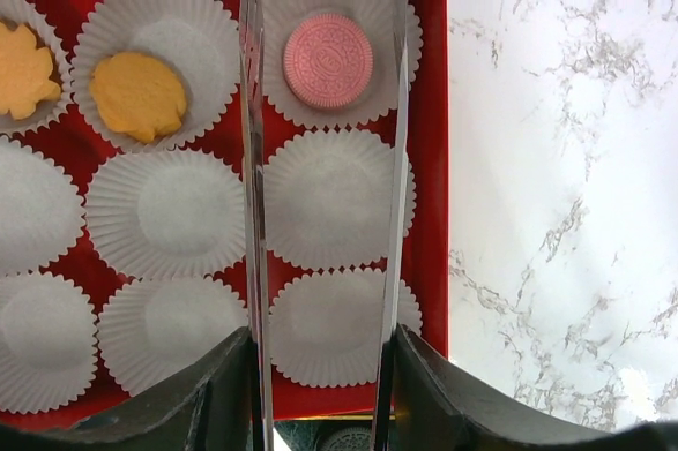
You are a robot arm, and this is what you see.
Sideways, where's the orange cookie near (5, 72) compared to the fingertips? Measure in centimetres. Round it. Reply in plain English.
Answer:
Laterally, the orange cookie near (5, 72) lies away from the gripper tips by 14 centimetres to the left.
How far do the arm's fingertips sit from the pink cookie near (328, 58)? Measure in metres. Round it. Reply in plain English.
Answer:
From the fingertips, the distance to the pink cookie near (328, 58) comes to 0.14 metres.
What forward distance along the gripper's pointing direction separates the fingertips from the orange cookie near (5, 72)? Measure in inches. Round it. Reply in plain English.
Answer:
Along the gripper's pointing direction, the orange cookie near (5, 72) lies ahead of the fingertips by 5 inches.
